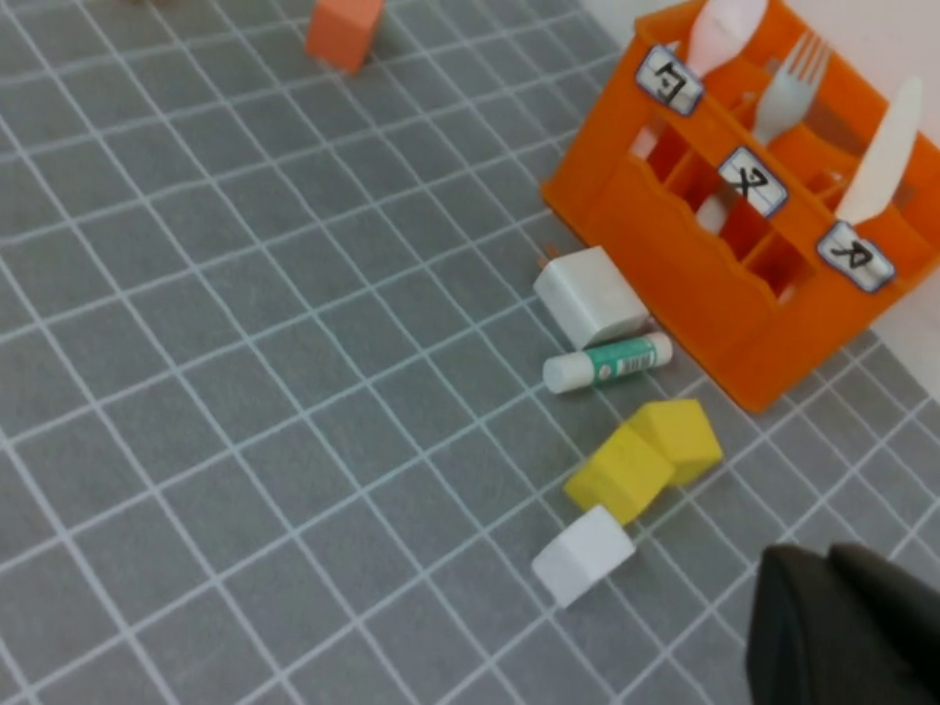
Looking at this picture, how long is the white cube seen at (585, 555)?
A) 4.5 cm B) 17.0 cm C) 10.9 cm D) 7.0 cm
A) 4.5 cm
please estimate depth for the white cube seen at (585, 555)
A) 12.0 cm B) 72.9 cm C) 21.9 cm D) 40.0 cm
D) 40.0 cm
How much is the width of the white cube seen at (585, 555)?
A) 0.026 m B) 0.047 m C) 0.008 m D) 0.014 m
A) 0.026 m
